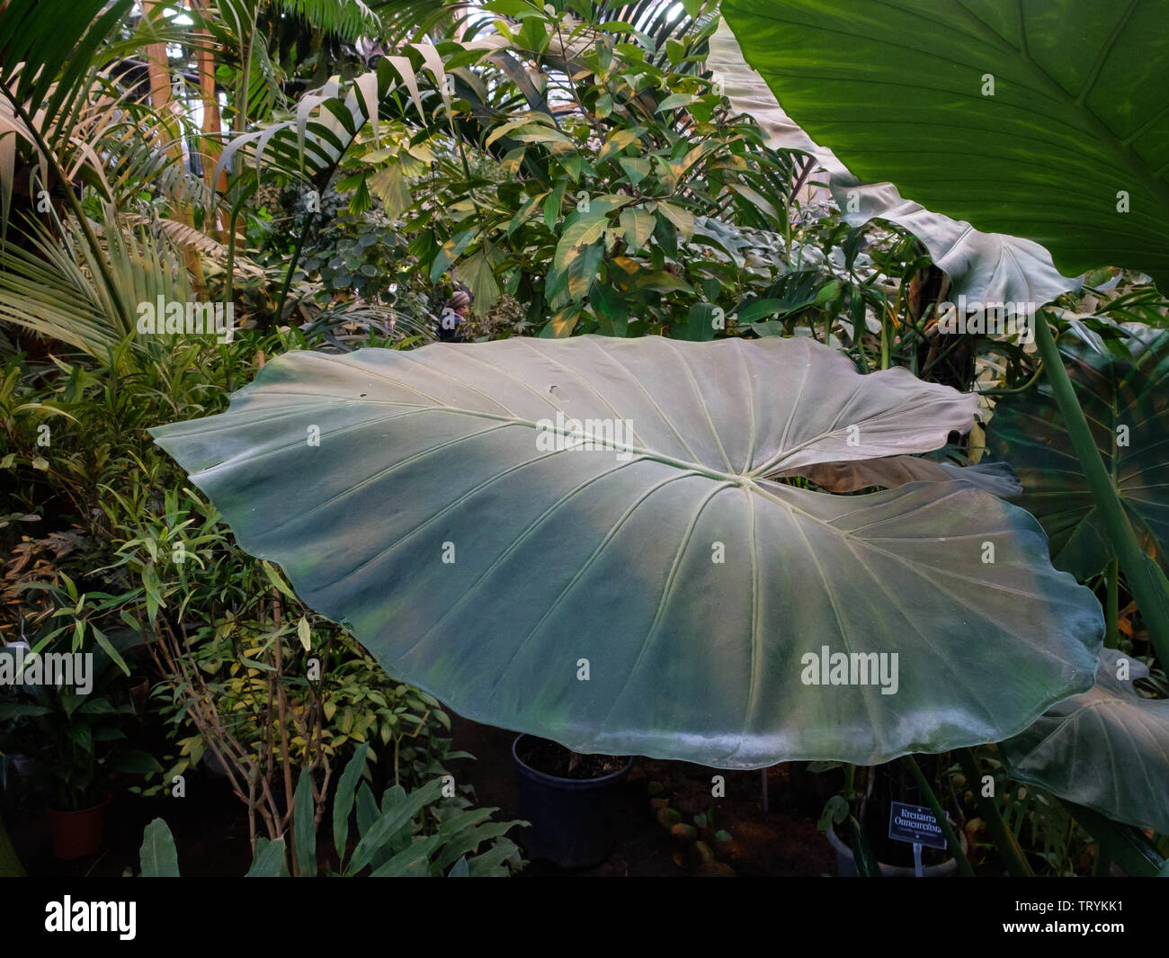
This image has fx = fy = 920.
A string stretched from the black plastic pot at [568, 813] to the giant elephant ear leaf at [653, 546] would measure 1.25 meters.
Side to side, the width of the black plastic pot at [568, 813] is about 0.27 meters.
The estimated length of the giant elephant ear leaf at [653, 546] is 0.83 meters.
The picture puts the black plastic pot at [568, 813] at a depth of 1.86 meters.
